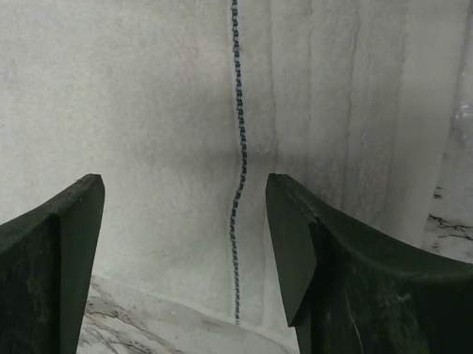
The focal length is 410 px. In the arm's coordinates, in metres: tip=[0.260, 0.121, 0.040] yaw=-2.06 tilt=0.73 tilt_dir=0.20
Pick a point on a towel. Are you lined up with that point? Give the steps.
Towel: pixel (38, 42)
Spot straight below the gripper: (220, 155)
Error right in the picture ≈ -0.100 m
Error up in the picture ≈ 0.041 m
Picture right, in the arm's axes = (cos(yaw), sin(yaw)) = (cos(-2.06), sin(-2.06)) = (-0.470, -0.883)
Picture up, in the arm's axes = (-sin(yaw), cos(yaw)) = (0.883, -0.470)
Move = error right × picture right + error up × picture up = -0.100 × (-0.470, -0.883) + 0.041 × (0.883, -0.470) = (0.083, 0.069) m
Goal = tip + move = (0.260, 0.121) + (0.083, 0.069) = (0.343, 0.190) m
Distance to move = √(0.083² + 0.069²) = 0.108 m
Lined up (within 0.02 m)? 0.108 ≥ 0.02, so no
